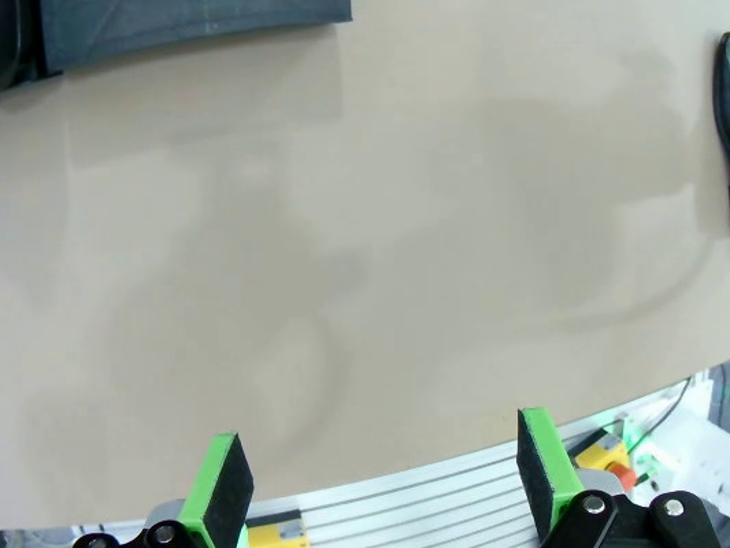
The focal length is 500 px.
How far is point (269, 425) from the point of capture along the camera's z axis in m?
0.412

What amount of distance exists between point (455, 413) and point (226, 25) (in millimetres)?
385

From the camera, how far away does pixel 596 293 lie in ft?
1.578

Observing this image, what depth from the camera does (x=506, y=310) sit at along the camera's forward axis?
0.454 metres

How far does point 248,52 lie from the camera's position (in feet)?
1.170

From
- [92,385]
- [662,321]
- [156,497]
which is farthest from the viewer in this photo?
[662,321]

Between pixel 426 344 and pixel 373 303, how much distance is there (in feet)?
0.211

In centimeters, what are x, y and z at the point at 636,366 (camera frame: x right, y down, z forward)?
(31.8, 10.7, 51.7)

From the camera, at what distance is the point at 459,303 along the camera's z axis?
440 millimetres

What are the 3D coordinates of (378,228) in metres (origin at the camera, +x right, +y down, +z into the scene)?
(0.011, -0.038, 0.409)

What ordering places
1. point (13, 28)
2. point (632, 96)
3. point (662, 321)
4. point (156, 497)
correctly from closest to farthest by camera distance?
1. point (13, 28)
2. point (156, 497)
3. point (632, 96)
4. point (662, 321)

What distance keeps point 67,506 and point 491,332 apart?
0.438 meters

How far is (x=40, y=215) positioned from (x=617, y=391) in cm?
60.7

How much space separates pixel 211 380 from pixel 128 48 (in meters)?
0.264

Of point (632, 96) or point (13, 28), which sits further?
point (632, 96)

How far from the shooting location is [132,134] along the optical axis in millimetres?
344

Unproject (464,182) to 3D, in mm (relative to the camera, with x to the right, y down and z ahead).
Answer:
(87, -80, 422)

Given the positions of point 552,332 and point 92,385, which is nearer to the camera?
point 92,385

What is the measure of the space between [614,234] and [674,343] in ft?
0.608

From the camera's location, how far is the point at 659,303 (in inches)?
20.11

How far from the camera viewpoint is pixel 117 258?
35.7 centimetres

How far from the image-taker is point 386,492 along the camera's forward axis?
610 millimetres

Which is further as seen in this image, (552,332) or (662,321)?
(662,321)
